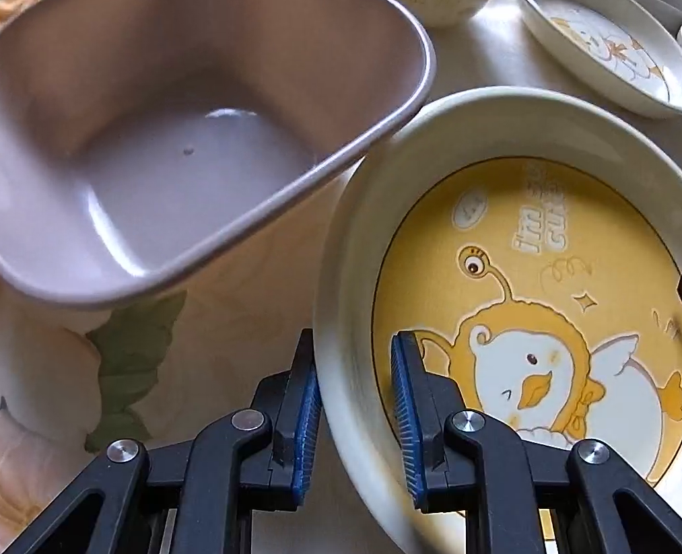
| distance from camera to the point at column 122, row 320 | 5.2 inches |
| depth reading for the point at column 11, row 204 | 4.0 inches |
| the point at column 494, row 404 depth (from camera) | 5.1 inches |
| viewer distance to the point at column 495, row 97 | 5.7 inches |
